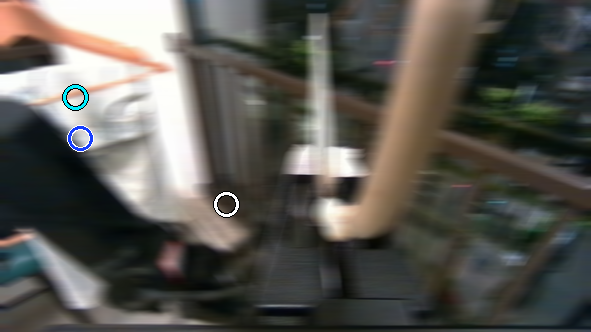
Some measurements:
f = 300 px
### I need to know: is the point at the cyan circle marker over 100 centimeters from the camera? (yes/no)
No

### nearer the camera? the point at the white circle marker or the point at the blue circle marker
point at the blue circle marker

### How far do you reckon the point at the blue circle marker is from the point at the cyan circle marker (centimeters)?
10.5

